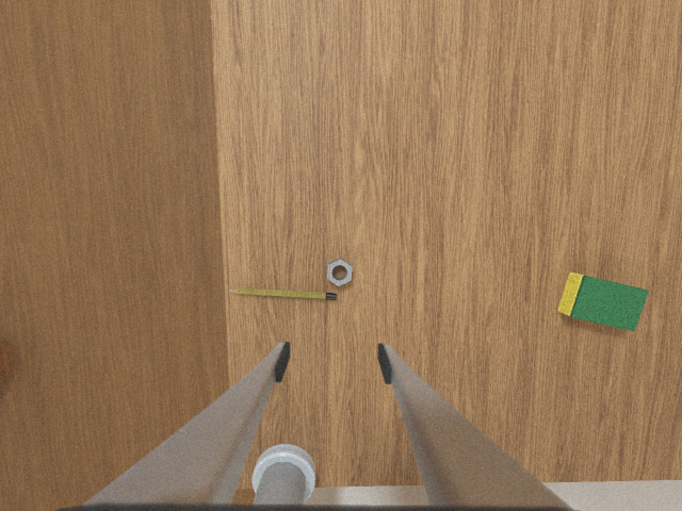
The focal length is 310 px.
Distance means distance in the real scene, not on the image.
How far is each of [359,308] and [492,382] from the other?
0.738 feet

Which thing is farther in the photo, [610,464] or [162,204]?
[162,204]

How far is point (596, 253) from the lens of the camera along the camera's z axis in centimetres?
43.7

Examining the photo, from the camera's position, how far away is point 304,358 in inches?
17.59

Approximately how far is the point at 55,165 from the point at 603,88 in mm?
1460

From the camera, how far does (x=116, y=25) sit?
3.319 ft

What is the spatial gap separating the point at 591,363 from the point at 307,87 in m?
0.555

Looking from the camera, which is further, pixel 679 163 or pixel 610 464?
pixel 610 464

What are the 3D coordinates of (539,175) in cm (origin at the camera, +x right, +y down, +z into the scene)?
(26.7, -10.8, 42.3)

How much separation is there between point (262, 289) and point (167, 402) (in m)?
1.038

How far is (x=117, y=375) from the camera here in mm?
1151

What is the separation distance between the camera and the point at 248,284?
1.419ft

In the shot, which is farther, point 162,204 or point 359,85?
point 162,204

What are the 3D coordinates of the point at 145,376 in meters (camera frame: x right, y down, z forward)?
(-0.718, 0.444, 1.154)

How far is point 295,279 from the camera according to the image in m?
0.433

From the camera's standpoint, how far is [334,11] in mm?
394

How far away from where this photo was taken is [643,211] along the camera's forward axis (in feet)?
1.416
